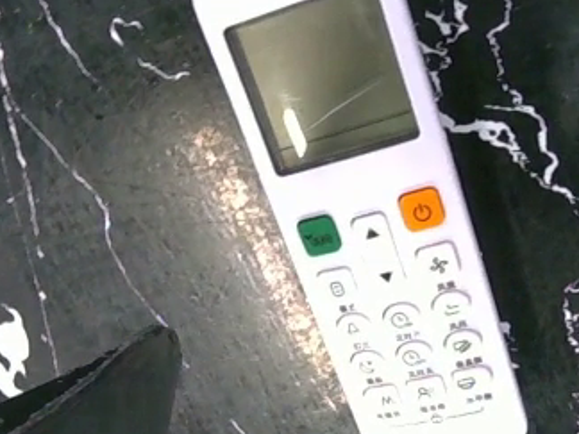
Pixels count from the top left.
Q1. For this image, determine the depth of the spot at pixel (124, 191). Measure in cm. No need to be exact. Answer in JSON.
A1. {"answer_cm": 21}

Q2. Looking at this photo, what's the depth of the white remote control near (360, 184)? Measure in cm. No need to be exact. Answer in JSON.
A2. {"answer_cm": 17}

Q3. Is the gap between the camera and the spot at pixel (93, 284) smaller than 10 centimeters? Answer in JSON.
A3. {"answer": false}

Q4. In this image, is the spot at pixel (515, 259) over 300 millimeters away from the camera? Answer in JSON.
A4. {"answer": false}

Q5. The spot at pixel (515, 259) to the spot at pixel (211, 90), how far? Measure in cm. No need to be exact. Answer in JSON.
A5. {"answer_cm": 9}

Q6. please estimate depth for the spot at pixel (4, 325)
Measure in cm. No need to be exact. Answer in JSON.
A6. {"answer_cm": 23}

